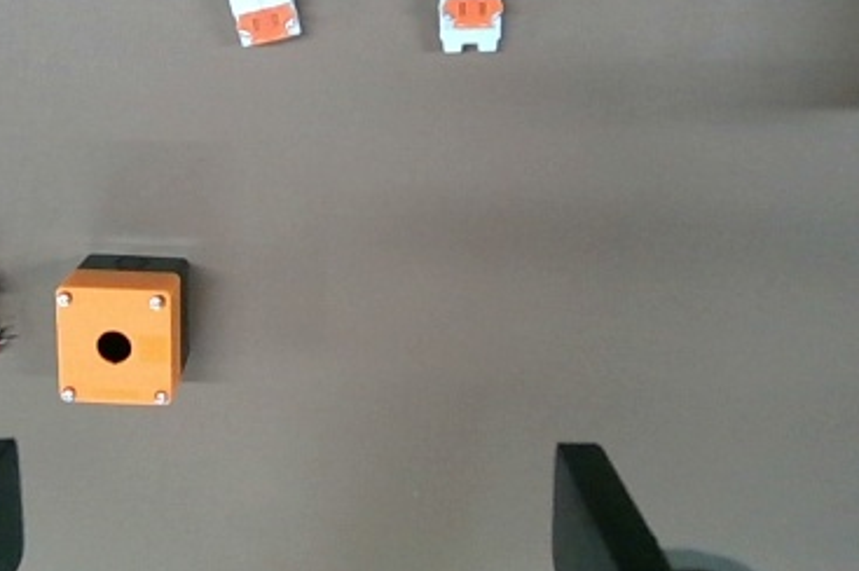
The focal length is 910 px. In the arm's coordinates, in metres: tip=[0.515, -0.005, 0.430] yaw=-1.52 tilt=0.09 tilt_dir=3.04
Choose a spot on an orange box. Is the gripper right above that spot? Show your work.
Orange box: pixel (120, 307)
Going straight down, the gripper lands at: (338, 129)
Error right in the image ≈ -0.135 m
Error up in the image ≈ -0.100 m
Image right, in the arm's axes = (cos(yaw), sin(yaw)) = (cos(-1.52), sin(-1.52)) = (0.051, -0.999)
Image up, in the arm's axes = (-sin(yaw), cos(yaw)) = (0.999, 0.051)
Move = error right · image right + error up · image up = -0.135 · (0.051, -0.999) + (-0.100) · (0.999, 0.051) = (-0.107, 0.130) m
New position = tip + move = (0.515, -0.005) + (-0.107, 0.130) = (0.408, 0.125) m
Distance to move = √((-0.107)² + 0.130²) = 0.168 m
Lined up (within 0.02 m)? 0.168 ≥ 0.02, so no
